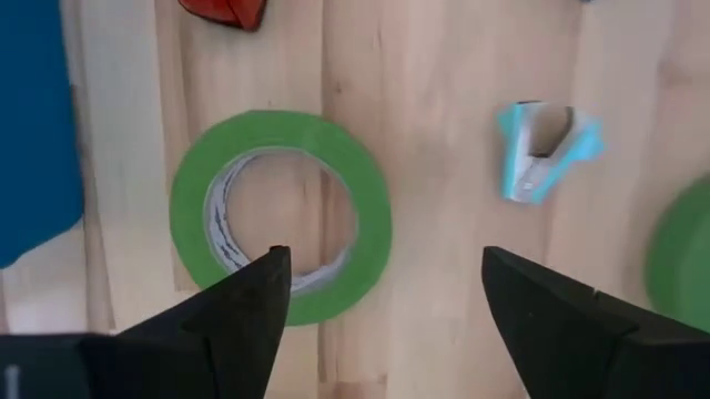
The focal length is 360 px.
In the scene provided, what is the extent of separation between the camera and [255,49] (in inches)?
7.74

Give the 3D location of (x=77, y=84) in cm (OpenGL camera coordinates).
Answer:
(-16.0, 6.7, -20.2)

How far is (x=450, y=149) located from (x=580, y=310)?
0.148 m

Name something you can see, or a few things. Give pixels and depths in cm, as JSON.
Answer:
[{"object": "green tape roll", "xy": [281, 216], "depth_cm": 21.3}]

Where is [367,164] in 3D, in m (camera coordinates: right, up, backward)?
(0.005, 0.020, -0.183)

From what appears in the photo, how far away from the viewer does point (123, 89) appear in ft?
0.662

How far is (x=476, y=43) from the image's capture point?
19.4 centimetres

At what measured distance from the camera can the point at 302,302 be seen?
200 millimetres

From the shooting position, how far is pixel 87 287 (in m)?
0.224

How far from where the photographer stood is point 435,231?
21.3cm

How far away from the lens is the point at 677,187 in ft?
0.677

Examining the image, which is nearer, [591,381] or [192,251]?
[591,381]

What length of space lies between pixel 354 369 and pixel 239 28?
0.215m

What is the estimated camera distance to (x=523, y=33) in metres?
0.192

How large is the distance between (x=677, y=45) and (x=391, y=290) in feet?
0.683

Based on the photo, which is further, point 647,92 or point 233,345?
point 647,92

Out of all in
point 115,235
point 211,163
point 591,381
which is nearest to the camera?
point 591,381

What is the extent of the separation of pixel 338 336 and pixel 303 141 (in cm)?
12.5
